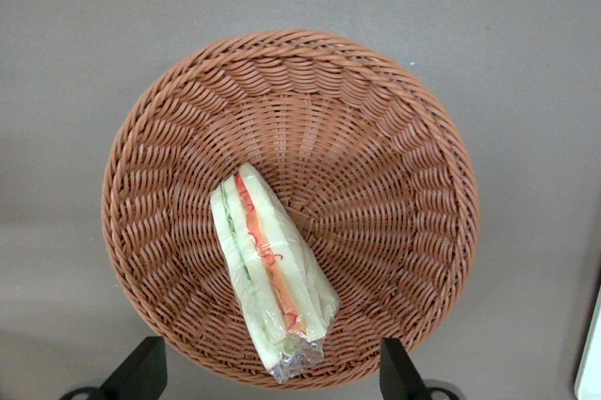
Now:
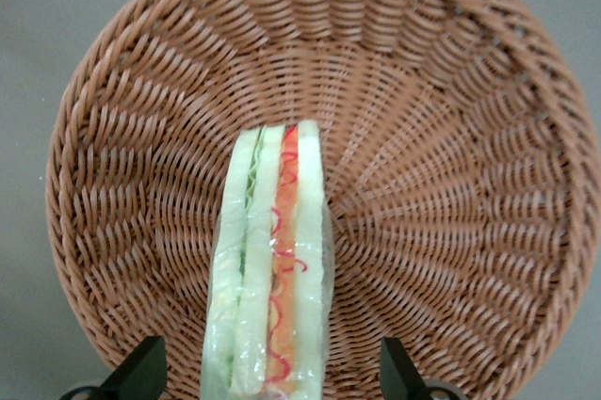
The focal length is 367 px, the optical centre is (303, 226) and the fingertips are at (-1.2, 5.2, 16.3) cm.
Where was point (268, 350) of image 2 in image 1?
[280, 313]
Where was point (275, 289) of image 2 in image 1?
[270, 278]
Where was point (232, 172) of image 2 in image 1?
[217, 222]
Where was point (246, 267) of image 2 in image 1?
[250, 274]
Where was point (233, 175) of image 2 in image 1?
[218, 224]
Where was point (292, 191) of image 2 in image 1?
[254, 215]
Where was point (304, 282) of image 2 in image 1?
[285, 265]
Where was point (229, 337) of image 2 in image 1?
[256, 316]
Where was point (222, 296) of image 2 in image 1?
[244, 297]
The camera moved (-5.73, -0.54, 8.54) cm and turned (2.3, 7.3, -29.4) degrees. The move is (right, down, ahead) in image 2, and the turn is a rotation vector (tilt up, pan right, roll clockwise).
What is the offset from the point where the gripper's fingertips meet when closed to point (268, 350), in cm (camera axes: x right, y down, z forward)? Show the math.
Same point in image 1: (280, 313)
Lens distortion: small
Corrected for the turn = (280, 313) rotated by (-2.3, -7.3, 29.4) degrees = (189, 295)
Parallax in x = 189 - 268 = -79 px
Pixels from centre = 189 - 303 = -114 px
Depth = (focal length * move right - pixels from centre * move ahead) / parallax = (367 * (-5.73) - (-114) * 8.54) / (-79) = (-2102.91 - (-973.56)) / (-79) = -1129.35 / (-79) = 14.3 cm
Right of the camera = (x - centre x) * depth / focal length = (268 - 303) * 14.3 / 367 = -1.4 cm
Down from the camera = (y - centre y) * depth / focal length = (350 - 226) * 14.3 / 367 = 4.8 cm
From the fingertips = (right, down, depth) - fingertips = (-1.4, 4.8, 14.3) - (-1.2, 5.2, 16.3) = (-0.2, -0.4, -2.0) cm
Would closing now pinch that exact spot? yes
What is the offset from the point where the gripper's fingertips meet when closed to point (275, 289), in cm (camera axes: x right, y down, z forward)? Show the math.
Same point in image 1: (270, 278)
Lens distortion: small
Corrected for the turn = (270, 278) rotated by (-2.3, -7.3, 29.4) degrees = (198, 258)
Parallax in x = 198 - 275 = -77 px
Pixels from centre = 198 - 303 = -105 px
Depth = (focal length * move right - pixels from centre * move ahead) / parallax = (367 * (-5.73) - (-105) * 8.54) / (-77) = (-2102.91 - (-896.7)) / (-77) = -1206.21 / (-77) = 15.7 cm
Right of the camera = (x - centre x) * depth / focal length = (275 - 303) * 15.7 / 367 = -1.2 cm
Down from the camera = (y - centre y) * depth / focal length = (289 - 226) * 15.7 / 367 = 2.7 cm
From the fingertips = (right, down, depth) - fingertips = (-1.2, 2.7, 15.7) - (-1.2, 5.2, 16.3) = (0.0, -2.5, -0.6) cm
Would closing now pinch that exact spot? no
